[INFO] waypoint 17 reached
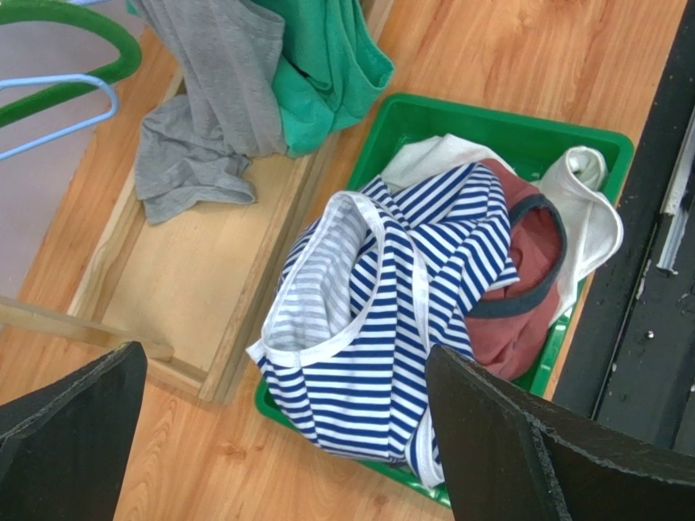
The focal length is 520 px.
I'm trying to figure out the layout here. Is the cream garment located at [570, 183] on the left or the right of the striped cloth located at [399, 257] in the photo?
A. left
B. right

B

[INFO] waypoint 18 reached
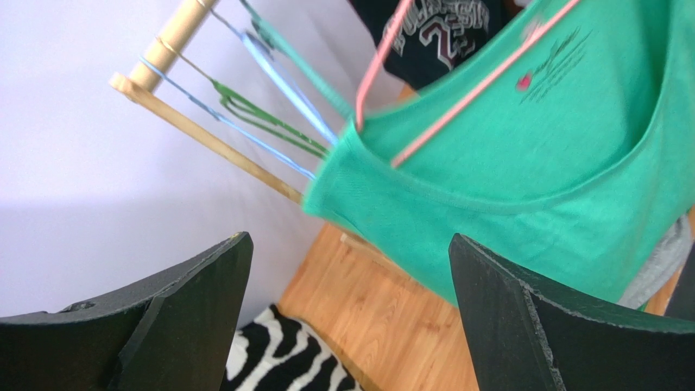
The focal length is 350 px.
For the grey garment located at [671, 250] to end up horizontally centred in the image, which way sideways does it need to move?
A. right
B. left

B

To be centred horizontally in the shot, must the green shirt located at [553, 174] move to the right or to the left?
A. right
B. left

B

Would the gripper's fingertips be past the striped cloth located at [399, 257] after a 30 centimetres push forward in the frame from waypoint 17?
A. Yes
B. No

A

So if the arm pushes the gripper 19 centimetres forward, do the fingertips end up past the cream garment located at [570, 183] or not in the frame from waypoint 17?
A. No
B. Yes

A

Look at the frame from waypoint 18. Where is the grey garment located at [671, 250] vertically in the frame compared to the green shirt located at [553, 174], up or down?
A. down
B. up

A

